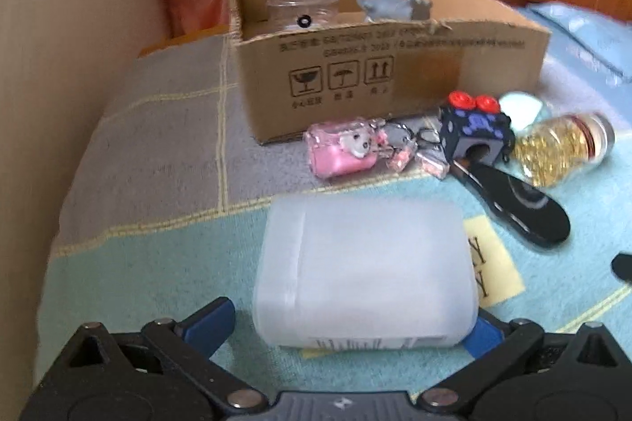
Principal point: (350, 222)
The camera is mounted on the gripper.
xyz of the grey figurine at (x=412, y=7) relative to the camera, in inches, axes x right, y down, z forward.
[2.5, -7.7, 10.0]

